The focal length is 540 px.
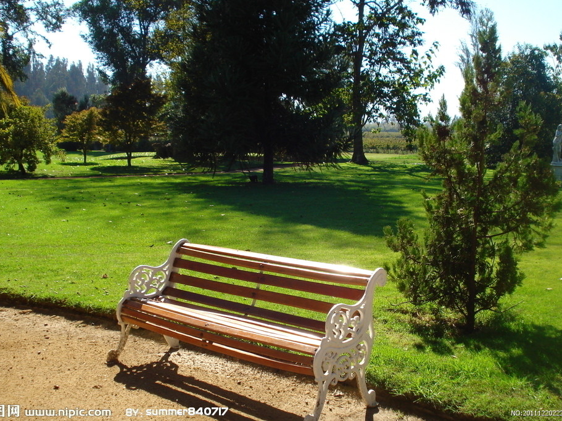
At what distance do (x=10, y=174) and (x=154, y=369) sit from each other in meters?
20.7

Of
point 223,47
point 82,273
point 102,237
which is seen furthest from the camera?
point 223,47

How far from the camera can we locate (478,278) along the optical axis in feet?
16.1

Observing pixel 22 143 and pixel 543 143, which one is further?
pixel 543 143

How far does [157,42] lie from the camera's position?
35.1 metres

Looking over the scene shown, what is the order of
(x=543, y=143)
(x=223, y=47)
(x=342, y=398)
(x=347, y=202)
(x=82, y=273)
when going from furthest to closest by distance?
(x=543, y=143)
(x=223, y=47)
(x=347, y=202)
(x=82, y=273)
(x=342, y=398)

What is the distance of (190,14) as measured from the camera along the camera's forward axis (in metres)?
20.8

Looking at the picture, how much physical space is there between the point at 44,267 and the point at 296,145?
12.5m

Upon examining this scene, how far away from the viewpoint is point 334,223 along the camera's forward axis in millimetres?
11254

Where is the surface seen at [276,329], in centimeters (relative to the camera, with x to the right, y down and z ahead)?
(-3, 86, 393)

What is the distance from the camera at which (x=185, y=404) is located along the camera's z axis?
3775mm

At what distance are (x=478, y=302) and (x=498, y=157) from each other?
21839 millimetres

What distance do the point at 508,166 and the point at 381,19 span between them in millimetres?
30540

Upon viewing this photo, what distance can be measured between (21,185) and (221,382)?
16394mm

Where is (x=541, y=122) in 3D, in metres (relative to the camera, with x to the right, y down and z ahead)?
(2.25, -0.76, 4.66)

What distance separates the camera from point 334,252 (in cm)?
832

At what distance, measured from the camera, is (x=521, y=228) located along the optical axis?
183 inches

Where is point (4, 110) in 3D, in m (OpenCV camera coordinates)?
(-7.57, -2.76, 14.96)

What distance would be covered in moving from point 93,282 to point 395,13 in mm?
31227

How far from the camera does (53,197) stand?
14.9 meters

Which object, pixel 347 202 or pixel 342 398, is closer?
pixel 342 398

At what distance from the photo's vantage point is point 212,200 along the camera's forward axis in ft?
49.9

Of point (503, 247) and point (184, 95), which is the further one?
point (184, 95)
